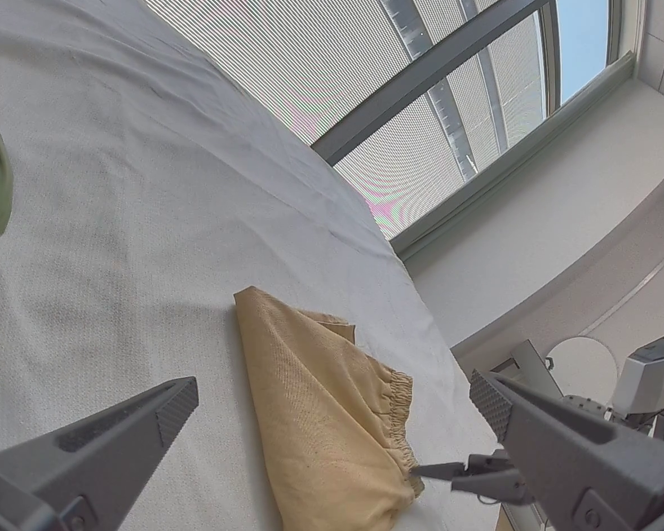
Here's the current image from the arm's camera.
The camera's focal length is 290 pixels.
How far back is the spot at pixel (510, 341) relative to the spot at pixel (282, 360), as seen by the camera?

80.1 inches

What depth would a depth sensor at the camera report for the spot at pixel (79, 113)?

8.7 inches

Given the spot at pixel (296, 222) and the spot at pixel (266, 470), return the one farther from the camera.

The spot at pixel (296, 222)

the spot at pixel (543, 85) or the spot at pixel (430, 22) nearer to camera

The spot at pixel (430, 22)

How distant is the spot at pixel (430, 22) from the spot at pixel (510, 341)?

95.9 inches

